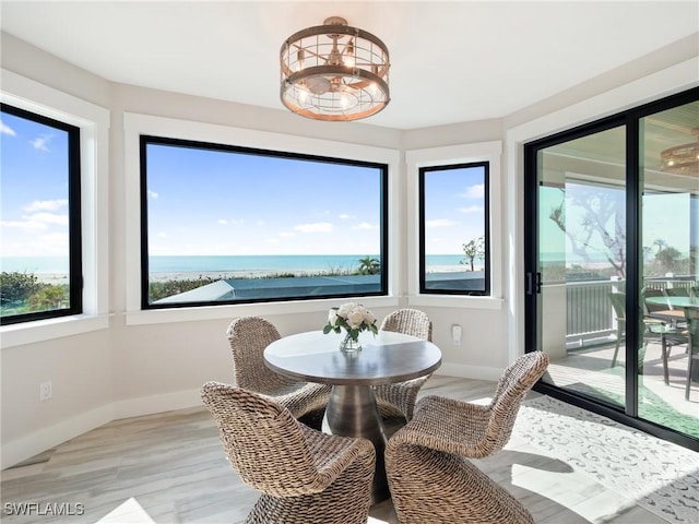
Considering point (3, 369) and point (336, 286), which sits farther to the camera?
point (336, 286)

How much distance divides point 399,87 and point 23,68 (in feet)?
8.39

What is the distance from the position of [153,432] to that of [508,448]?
2.46m

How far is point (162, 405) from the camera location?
10.2ft

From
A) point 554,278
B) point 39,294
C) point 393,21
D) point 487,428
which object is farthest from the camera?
point 554,278

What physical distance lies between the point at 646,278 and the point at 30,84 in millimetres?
4348

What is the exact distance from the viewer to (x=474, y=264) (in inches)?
161

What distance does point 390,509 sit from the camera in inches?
77.3

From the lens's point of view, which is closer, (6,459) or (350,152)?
(6,459)

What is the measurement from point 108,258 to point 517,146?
12.0 feet

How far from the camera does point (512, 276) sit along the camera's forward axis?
3656mm

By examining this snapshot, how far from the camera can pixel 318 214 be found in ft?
13.2

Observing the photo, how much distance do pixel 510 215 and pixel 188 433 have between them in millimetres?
3306

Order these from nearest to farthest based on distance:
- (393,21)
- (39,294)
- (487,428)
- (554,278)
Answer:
(487,428)
(393,21)
(39,294)
(554,278)

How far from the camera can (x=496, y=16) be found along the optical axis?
7.09 ft

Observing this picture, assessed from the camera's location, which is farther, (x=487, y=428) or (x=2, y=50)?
(x=2, y=50)

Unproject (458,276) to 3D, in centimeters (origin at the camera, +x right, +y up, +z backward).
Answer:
(118, -16, -414)

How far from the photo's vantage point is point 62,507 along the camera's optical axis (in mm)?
1949

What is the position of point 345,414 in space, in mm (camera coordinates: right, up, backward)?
(-21, -832, -2090)

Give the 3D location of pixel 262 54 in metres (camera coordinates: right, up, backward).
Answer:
(-0.58, 1.39, -2.56)

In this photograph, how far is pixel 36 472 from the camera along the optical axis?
7.43 ft

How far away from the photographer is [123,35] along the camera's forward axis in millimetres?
2348

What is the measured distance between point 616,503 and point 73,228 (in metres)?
3.83
